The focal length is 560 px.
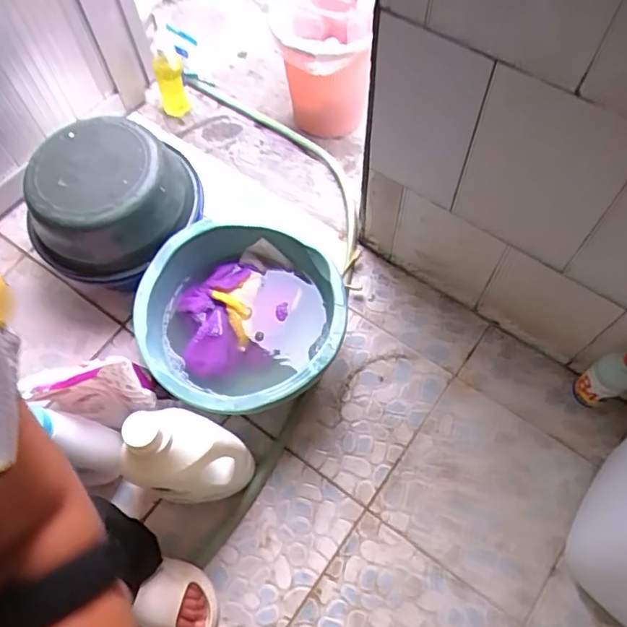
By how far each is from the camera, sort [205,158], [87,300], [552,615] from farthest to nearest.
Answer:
[205,158]
[87,300]
[552,615]

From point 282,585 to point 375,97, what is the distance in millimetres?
774

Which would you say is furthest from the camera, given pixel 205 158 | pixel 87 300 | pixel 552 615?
pixel 205 158

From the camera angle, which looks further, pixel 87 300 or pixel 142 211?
pixel 87 300

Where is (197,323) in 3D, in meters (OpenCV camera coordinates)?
(-0.214, 0.019, 1.032)

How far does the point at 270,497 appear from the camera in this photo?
967mm

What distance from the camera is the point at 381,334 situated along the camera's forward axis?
110.2cm

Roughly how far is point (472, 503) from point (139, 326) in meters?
0.646

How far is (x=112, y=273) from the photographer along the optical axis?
42.43 inches

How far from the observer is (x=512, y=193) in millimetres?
851

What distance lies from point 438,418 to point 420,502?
151 mm

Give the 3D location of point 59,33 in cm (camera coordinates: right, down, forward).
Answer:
(-56.6, -62.4, 124.6)

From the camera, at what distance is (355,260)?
3.784ft

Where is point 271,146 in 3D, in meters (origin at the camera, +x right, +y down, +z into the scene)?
(-0.102, -0.401, 1.345)

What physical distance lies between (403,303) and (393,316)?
35 millimetres

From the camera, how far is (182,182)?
1.076 metres

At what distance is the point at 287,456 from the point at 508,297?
1.614 ft

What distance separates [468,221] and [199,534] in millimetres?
705

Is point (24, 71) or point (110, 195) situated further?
point (24, 71)

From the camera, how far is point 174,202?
1.058 meters

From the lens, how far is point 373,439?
1005mm

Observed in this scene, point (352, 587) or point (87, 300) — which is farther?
point (87, 300)

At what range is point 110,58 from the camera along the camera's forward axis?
139.1 cm
